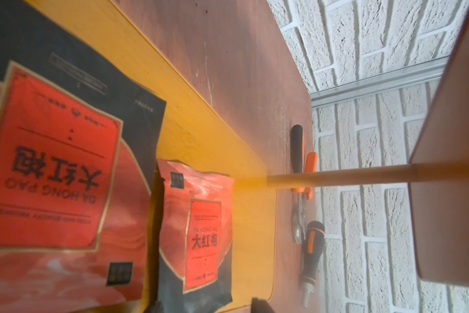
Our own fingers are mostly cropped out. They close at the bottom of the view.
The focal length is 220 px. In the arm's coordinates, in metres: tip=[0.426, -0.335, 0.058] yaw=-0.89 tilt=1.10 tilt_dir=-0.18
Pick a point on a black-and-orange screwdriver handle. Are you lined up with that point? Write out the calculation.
Black-and-orange screwdriver handle: pixel (316, 235)
Going straight down, the gripper lands at: (161, 296)
Error right in the picture: about 0.376 m
Error up in the picture: about 0.007 m
Picture right, in the arm's axes = (cos(yaw), sin(yaw)) = (cos(-0.89), sin(-0.89)) = (0.629, -0.777)
Picture up, in the arm's axes = (-sin(yaw), cos(yaw)) = (0.777, 0.629)
Move = error right * picture right + error up * picture up = 0.376 * (0.629, -0.777) + 0.007 * (0.777, 0.629) = (0.242, -0.288) m
Target = tip + move = (0.426, -0.335) + (0.242, -0.288) = (0.668, -0.623) m
Distance to move = sqrt(0.242^2 + (-0.288)^2) = 0.376 m
Lined up (within 0.02 m)? 0.376 >= 0.02, so no
